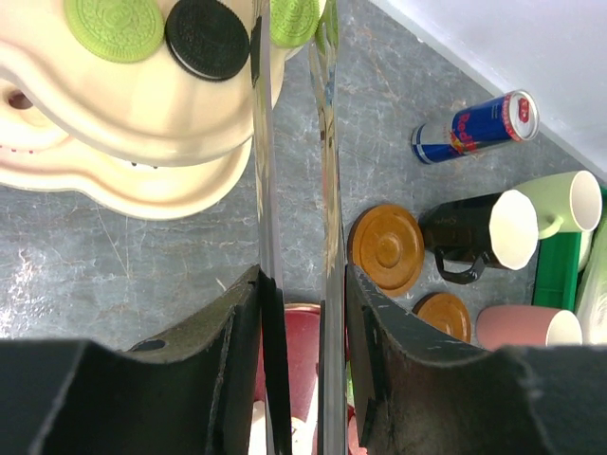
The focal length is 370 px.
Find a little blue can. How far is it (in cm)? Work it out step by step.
Position in the image: (471, 126)
Opposite edges: (412, 147), (537, 110)
Apparent size = sqrt((537 - 412)**2 + (147 - 110)**2) = 130 px
True size ~ 13.9 cm
Depth = focal length * true size / apparent size = 370 * 13.9 / 130 = 39.6 cm
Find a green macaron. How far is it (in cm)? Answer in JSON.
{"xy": [114, 27], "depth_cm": 18.4}
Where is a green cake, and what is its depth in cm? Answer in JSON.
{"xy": [294, 18], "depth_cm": 18.7}
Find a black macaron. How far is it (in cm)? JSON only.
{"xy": [207, 38], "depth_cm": 20.5}
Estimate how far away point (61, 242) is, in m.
0.288
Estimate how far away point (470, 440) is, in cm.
4.4
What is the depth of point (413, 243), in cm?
45.3
